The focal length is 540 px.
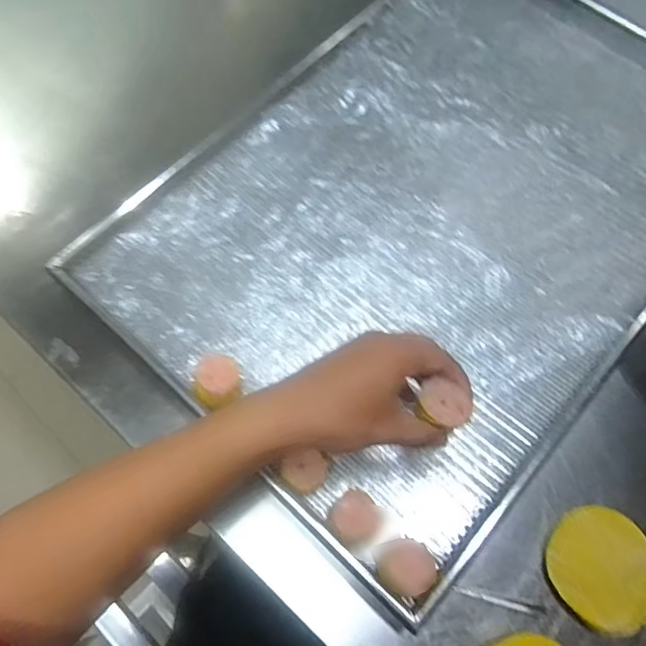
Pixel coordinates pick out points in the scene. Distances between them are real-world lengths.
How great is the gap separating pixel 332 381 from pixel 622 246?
1.132ft

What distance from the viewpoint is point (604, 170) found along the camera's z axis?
55.3 centimetres

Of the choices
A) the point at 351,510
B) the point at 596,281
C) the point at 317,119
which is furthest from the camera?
the point at 317,119

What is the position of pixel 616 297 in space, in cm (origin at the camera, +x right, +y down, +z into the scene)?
(25.6, -2.2, 49.0)

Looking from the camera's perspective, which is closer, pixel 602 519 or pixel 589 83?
pixel 602 519

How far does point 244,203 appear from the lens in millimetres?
524

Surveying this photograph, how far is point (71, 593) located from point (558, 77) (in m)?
0.636

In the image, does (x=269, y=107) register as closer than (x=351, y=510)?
No

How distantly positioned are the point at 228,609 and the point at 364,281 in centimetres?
29.1

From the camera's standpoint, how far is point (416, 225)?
1.694 feet

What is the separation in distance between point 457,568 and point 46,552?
0.284m

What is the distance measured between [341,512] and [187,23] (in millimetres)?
2065

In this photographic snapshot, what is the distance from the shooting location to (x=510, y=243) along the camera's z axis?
0.515 meters

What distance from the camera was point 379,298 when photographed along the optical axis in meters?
0.494

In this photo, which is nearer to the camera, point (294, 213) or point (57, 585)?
point (57, 585)

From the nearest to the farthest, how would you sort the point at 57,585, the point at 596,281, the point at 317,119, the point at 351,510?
1. the point at 57,585
2. the point at 351,510
3. the point at 596,281
4. the point at 317,119

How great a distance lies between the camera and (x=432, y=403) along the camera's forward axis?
1.230 ft

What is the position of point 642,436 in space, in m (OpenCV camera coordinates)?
(0.259, 0.093, 0.454)

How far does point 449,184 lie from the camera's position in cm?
53.5

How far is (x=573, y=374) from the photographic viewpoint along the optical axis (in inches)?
17.77

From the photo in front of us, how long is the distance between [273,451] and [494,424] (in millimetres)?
204

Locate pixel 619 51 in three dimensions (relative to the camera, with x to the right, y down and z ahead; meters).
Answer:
(0.319, -0.293, 0.608)

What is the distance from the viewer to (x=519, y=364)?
0.466 m
